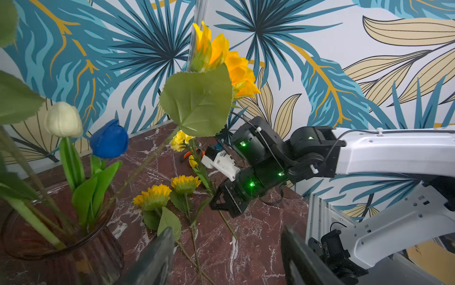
[request] Rotating the picture 90 degrees counterclockwise, which would sit farther right, the yellow flower at (154,199) or the vase?
A: the vase B: the yellow flower
[reply] A: the vase
[request] If the image were mirrored left-to-right, which side would the leaf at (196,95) be on relative to the vase, right or left?
A: right B: left
[reply] B: left
[request] If the image were mirrored left-to-right, which side would the vase be on relative to the leaf, left or right?
A: left B: right
[reply] B: right
[request] As seen from the camera, a string stretched from the gripper to the yellow flower at (154,199) would run in which direction, left or right?
A: right B: left
[reply] B: left
[request] A person stands in front of the camera, facing it. Which of their hands, left or right, is nearer to the yellow flower at (154,199)?
A: left B: right
[reply] B: right
[request] To bring the camera into contact with one of the yellow flower at (154,199) or the leaf, which needs more travel?
A: the yellow flower B: the leaf
[reply] A: the yellow flower
